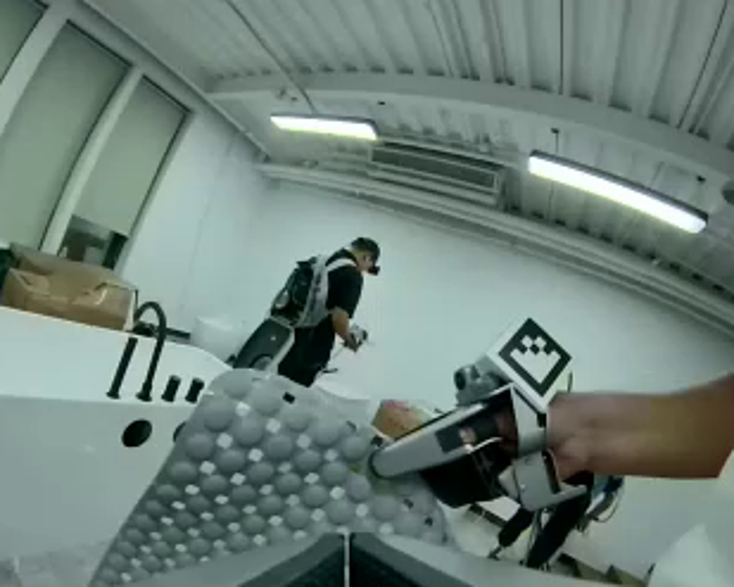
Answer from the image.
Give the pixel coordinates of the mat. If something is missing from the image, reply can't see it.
(252,464)
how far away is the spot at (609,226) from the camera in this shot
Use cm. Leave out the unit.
305
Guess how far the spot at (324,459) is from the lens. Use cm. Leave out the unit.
27
